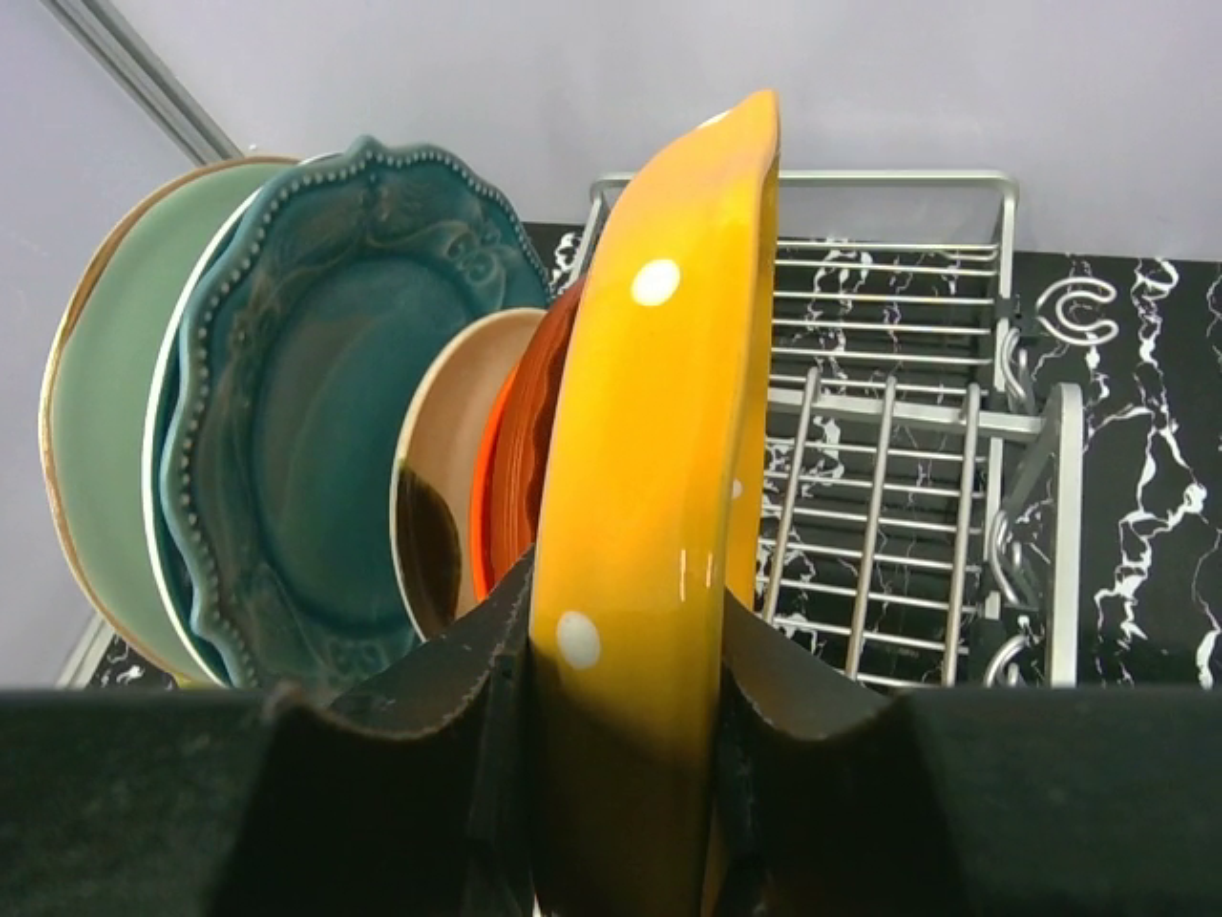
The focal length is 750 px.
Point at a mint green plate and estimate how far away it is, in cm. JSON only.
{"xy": [104, 354], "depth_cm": 20.4}
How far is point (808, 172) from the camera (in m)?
0.534
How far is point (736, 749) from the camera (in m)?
0.065
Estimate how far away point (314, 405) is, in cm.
22.9
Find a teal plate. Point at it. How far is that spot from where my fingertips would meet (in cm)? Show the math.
Where the fingertips would meet: pixel (609, 564), depth ≈ 14.9 cm
Teal plate: pixel (375, 249), depth ≈ 24.0 cm
Forward = object depth - fingertip depth = 24.0 - 14.9 = 9.1 cm
Right of the fingertips ≈ -7.7 cm
Down from the fingertips ≈ -8.9 cm
Total distance = √(forward² + right² + down²) = √(9.1² + (-7.7)² + (-8.9)²) = 14.9 cm
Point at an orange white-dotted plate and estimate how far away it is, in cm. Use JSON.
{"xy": [655, 463], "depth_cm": 9.0}
